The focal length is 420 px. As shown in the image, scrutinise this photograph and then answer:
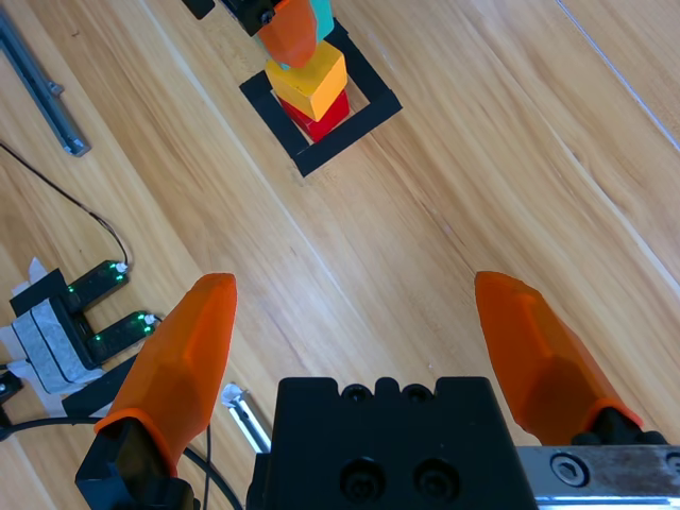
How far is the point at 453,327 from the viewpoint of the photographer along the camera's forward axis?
33.7cm

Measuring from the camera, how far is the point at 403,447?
7.0cm

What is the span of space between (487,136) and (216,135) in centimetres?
23.1

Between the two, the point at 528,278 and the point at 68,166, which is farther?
the point at 68,166

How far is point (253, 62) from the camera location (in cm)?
36.5

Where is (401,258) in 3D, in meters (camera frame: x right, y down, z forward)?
(0.050, -0.004, 0.344)

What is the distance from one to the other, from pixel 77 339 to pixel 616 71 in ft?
1.631

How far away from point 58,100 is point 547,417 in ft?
1.496

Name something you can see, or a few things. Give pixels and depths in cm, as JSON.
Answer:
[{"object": "metal rail", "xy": [44, 85], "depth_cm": 36.7}]

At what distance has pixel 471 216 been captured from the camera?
0.340m

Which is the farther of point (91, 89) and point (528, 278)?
point (91, 89)

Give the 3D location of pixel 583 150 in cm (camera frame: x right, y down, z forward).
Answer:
(19.7, -9.2, 33.4)

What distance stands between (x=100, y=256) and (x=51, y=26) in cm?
22.3

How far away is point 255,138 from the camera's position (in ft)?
1.184

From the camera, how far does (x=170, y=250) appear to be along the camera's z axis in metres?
0.363

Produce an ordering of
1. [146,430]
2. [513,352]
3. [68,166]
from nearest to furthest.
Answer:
[146,430]
[513,352]
[68,166]

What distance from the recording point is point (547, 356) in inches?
4.02

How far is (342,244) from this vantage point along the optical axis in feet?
1.145
